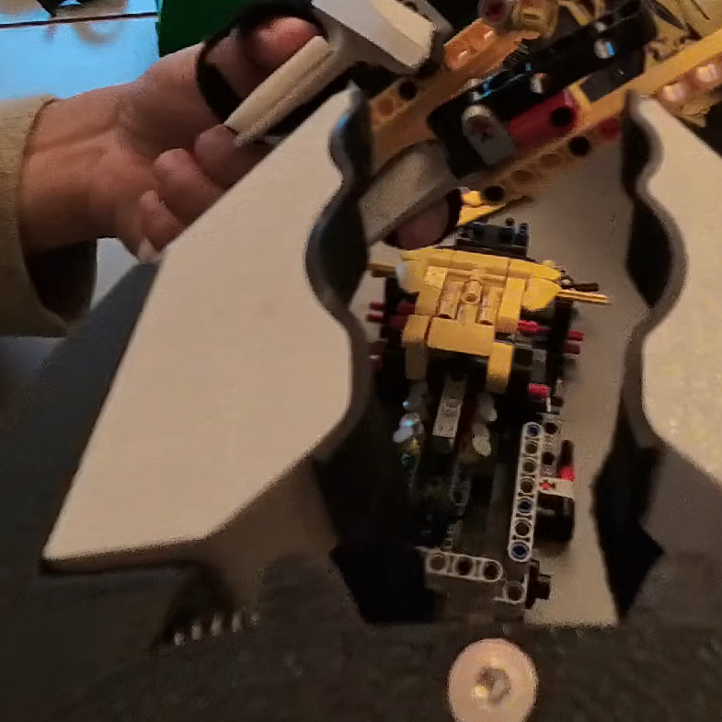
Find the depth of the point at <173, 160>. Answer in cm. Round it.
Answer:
~26 cm
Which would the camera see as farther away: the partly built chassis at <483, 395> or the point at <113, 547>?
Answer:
The partly built chassis at <483, 395>
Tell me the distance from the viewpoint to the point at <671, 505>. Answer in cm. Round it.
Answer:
~7 cm
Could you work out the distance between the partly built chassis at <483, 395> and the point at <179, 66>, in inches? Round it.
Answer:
~7 in
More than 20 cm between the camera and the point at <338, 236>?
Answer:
No
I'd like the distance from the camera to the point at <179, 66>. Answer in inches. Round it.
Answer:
~10 in
